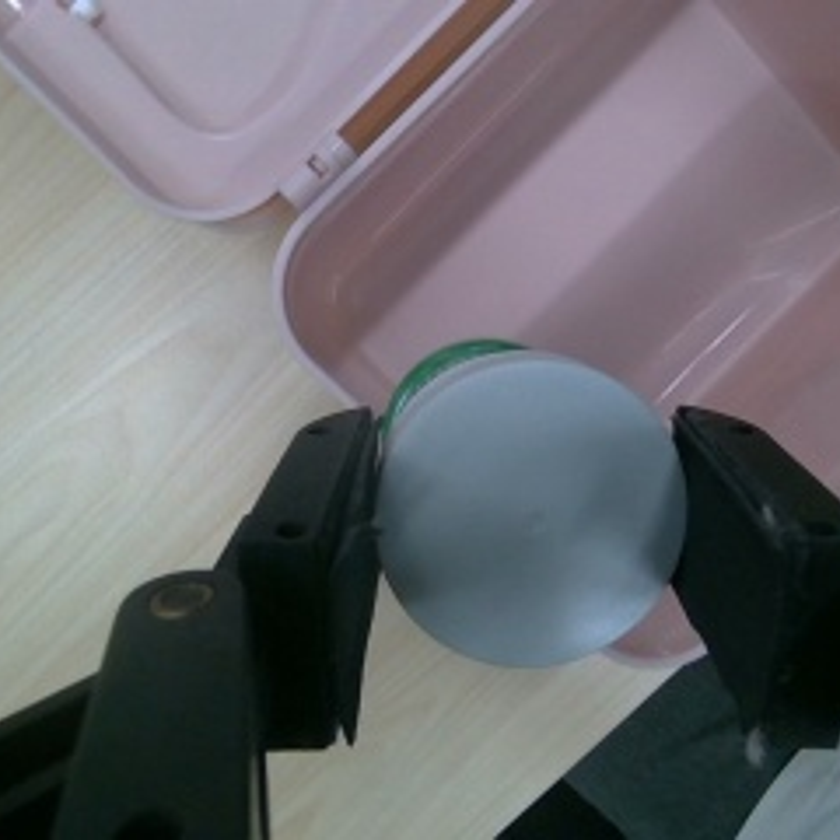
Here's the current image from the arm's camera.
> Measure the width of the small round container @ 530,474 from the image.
Probably around 1.5 inches.
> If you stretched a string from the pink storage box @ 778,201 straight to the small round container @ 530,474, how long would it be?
approx 11.1 inches
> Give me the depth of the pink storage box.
About 12.7 inches.
